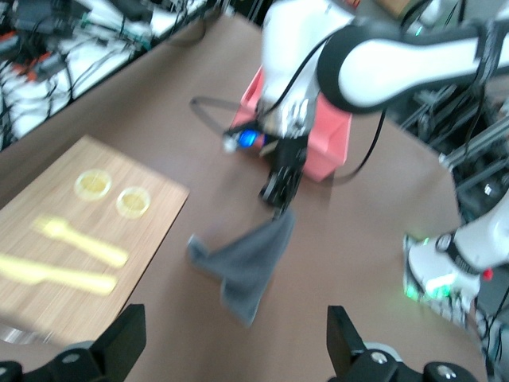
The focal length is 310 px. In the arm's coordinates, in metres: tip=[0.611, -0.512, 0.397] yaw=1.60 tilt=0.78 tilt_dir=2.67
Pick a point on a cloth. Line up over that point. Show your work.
Cloth: pixel (250, 259)
Where the gripper would land: (139, 367)
Gap right in the image ~ 0.168 m
Gap up in the image ~ 0.184 m
Image right, in the arm's axes = (cos(yaw), sin(yaw)) = (cos(1.60), sin(1.60)) = (-0.029, 1.000)
Image up, in the arm's axes = (-sin(yaw), cos(yaw)) = (-1.000, -0.029)
Move = gap right * image right + gap up * image up = 0.168 * (-0.029, 1.000) + 0.184 * (-1.000, -0.029) = (-0.189, 0.163) m
New position = tip + move = (0.611, -0.512) + (-0.189, 0.163) = (0.422, -0.349) m
Distance to move = sqrt((-0.189)**2 + 0.163**2) = 0.250 m
Already lined up (within 0.02 m)? 0.250 >= 0.02, so no
